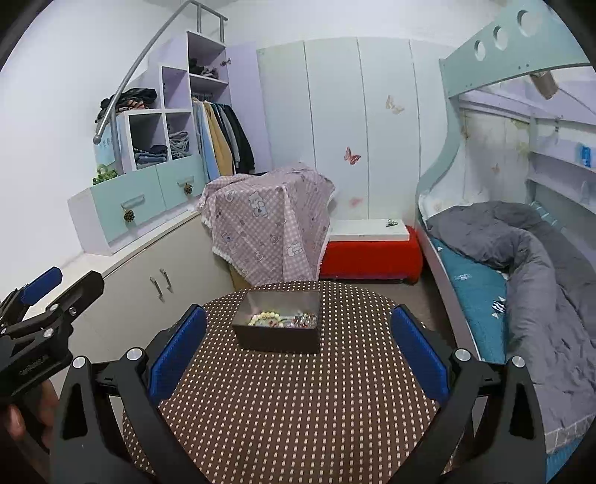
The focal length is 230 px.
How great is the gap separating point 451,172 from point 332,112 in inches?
39.12

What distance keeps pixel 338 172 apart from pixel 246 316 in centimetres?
145.3

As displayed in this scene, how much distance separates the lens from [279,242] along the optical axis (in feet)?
3.711

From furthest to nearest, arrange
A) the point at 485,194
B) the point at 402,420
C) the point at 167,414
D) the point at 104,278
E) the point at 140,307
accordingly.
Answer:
the point at 485,194
the point at 140,307
the point at 104,278
the point at 167,414
the point at 402,420

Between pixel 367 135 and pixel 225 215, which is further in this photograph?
pixel 367 135

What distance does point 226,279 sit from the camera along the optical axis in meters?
1.354

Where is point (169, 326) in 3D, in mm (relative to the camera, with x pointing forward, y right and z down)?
(877, -577, 379)

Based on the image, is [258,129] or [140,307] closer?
[140,307]

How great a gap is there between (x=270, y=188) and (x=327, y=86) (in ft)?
3.228

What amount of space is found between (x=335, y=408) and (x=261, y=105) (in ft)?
5.779

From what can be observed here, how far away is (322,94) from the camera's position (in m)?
1.402

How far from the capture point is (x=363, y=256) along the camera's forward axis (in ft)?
4.920

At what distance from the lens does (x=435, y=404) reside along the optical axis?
217 millimetres

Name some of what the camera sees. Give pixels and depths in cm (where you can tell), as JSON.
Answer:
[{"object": "grey duvet", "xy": [529, 252]}, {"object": "dark metal box", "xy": [278, 336], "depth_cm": 34.3}, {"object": "brown dotted cloth", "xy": [294, 406], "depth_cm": 26.8}, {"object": "pale bead bracelet", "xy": [265, 316]}]

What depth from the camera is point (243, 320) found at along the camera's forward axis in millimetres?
393

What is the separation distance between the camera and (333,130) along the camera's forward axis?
1.509 meters

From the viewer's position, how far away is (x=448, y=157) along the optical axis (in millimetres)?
1335

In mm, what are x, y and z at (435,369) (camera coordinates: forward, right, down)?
(62, 50, 45)
